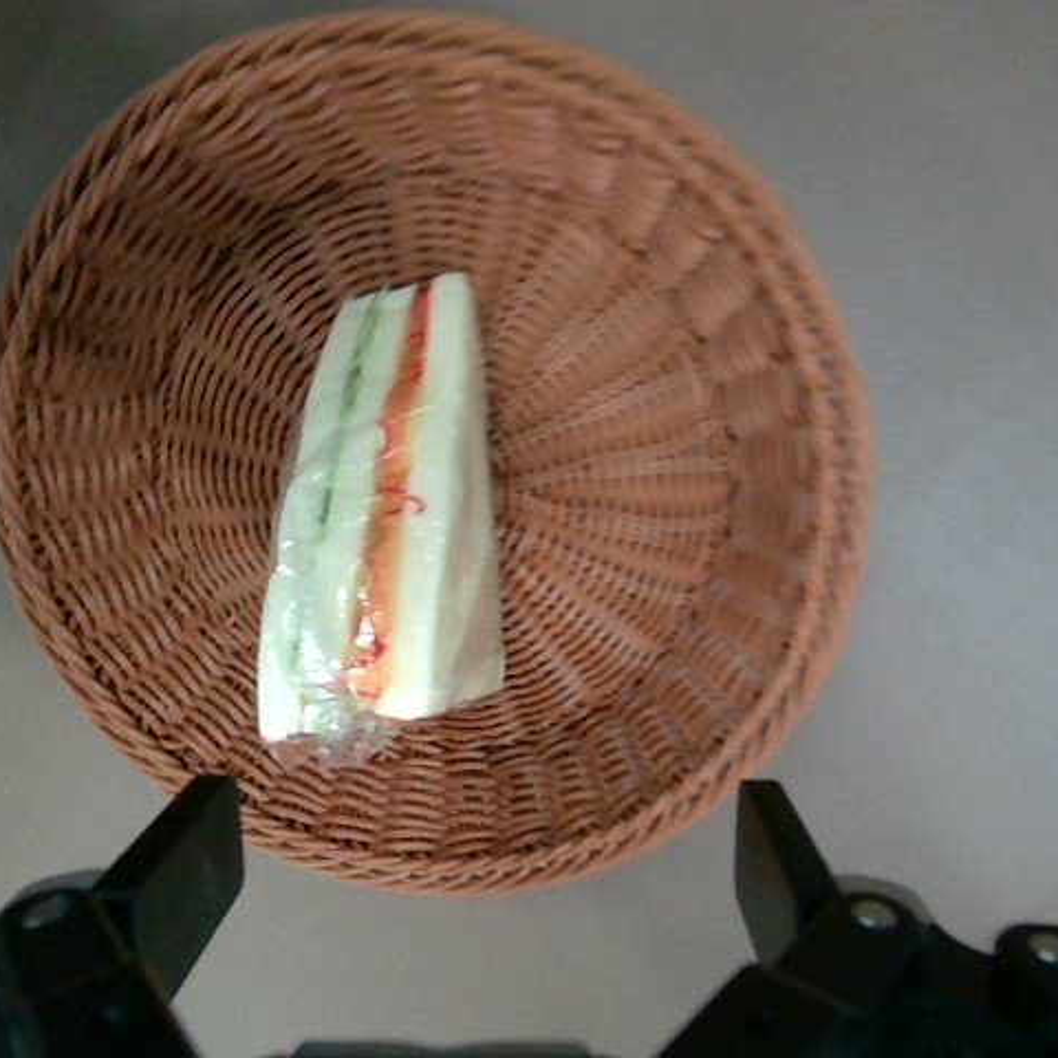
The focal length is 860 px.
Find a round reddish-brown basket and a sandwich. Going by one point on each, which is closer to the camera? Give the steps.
Round reddish-brown basket: at (728, 422), depth ~ 30.0 cm
Sandwich: at (389, 536), depth ~ 23.0 cm
Depths: 23.0 < 30.0
Answer: sandwich
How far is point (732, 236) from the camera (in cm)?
25.5
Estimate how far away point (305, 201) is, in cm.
29.4
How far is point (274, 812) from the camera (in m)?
0.324
